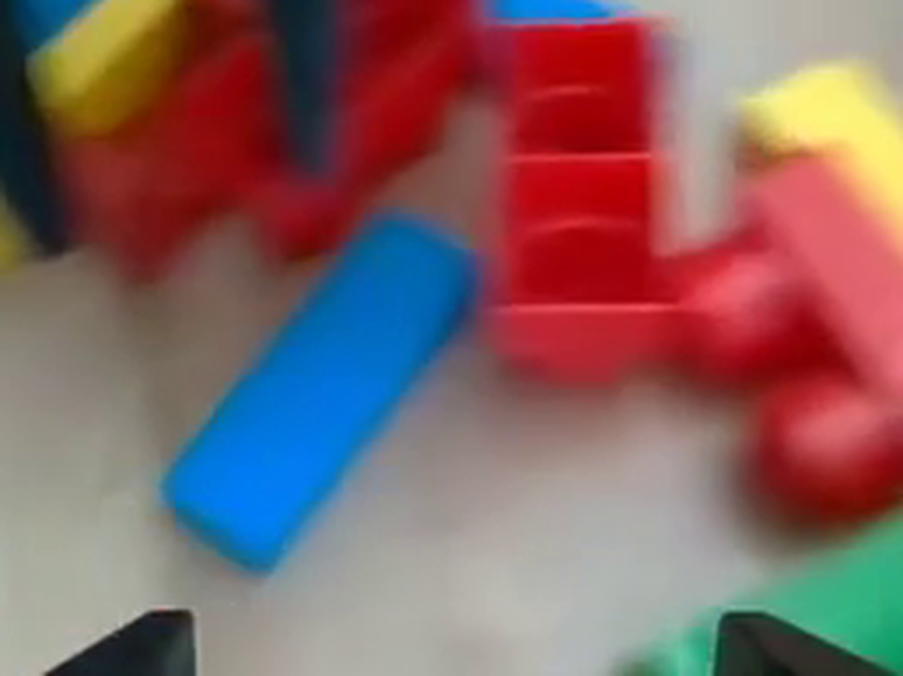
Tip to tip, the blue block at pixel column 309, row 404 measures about 76 mm.
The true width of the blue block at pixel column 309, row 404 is 27 mm.
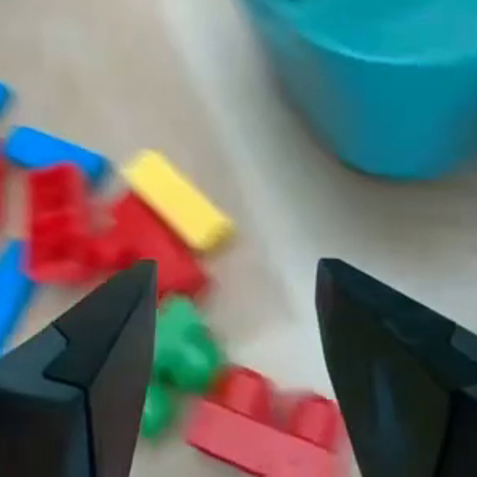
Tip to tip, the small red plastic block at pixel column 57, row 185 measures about 66 mm.
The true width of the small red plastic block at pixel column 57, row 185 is 34 mm.
